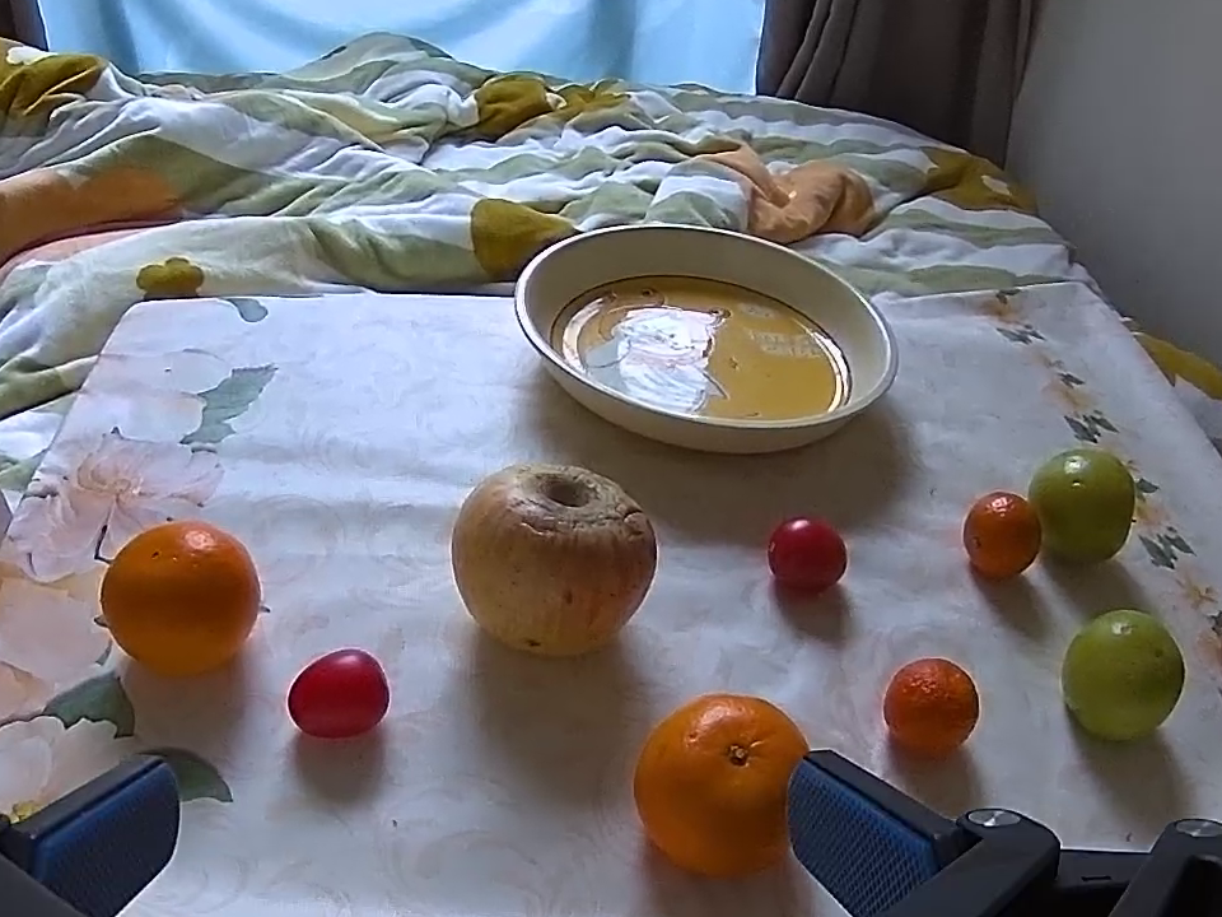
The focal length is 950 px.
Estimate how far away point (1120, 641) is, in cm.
29.7
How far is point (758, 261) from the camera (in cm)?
51.6
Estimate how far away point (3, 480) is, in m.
0.680
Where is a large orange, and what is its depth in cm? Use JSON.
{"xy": [712, 774], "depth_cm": 26.4}
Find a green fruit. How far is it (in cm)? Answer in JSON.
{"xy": [1122, 666], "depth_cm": 29.3}
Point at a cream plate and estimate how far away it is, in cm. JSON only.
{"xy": [698, 338], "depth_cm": 48.8}
